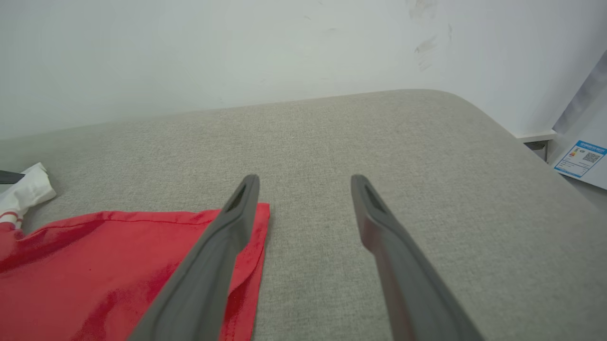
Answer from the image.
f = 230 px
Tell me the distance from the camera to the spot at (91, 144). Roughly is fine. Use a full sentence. The spot at (91, 144) has a depth from the camera of 335 millimetres.
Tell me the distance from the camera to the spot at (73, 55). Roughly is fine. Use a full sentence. The spot at (73, 55) has a depth from the camera of 465 millimetres.
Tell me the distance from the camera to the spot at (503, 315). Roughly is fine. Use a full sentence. The spot at (503, 315) has a depth from the camera of 149 millimetres.
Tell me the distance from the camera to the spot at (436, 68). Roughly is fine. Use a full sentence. The spot at (436, 68) has a depth from the camera of 541 millimetres.
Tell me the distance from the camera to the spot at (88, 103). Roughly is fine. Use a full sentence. The spot at (88, 103) has a depth from the camera of 533 millimetres.
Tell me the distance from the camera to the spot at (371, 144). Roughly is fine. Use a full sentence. The spot at (371, 144) has a depth from the camera of 282 millimetres.
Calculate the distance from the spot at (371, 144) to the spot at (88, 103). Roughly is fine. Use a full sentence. distance from the spot at (371, 144) to the spot at (88, 103) is roughly 652 millimetres
